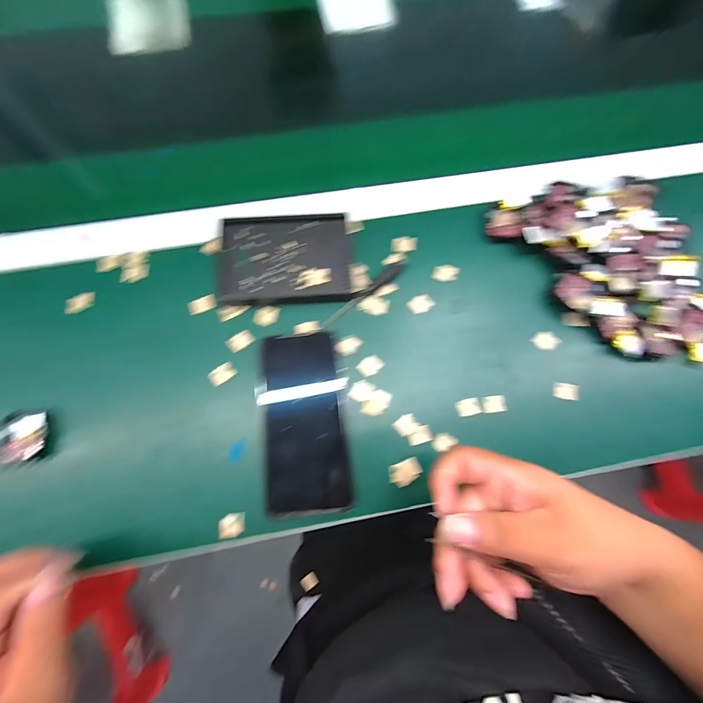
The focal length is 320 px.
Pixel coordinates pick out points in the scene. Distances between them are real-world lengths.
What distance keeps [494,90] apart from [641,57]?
492mm

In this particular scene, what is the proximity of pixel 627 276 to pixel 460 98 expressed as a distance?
1.12 metres

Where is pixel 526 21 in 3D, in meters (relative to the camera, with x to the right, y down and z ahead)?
(0.492, -0.931, 0.891)

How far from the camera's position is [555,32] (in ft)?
2.87

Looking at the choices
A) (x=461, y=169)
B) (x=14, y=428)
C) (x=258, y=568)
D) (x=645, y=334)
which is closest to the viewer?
(x=14, y=428)

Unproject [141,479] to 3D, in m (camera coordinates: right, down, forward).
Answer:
(-0.230, 0.140, 0.345)

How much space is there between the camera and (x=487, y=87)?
1.05 m

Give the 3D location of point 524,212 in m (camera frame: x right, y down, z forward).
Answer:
(0.190, -0.153, 0.346)

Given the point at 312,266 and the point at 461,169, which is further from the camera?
the point at 461,169

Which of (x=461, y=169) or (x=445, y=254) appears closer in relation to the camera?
(x=445, y=254)

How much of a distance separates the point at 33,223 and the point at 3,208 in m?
0.05

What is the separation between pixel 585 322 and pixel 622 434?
145mm

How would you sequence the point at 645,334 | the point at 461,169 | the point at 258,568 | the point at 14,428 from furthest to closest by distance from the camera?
1. the point at 461,169
2. the point at 258,568
3. the point at 645,334
4. the point at 14,428

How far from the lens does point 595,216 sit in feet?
1.11

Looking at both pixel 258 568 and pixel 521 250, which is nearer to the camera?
pixel 521 250

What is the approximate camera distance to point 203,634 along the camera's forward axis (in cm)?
88.0

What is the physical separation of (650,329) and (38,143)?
1.14m

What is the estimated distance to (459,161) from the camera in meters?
1.24

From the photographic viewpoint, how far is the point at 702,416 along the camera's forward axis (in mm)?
339

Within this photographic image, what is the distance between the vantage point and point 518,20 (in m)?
0.90

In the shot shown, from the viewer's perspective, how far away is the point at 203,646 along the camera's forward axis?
0.87 meters

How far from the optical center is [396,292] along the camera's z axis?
0.33m

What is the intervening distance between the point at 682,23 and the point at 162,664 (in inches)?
91.19
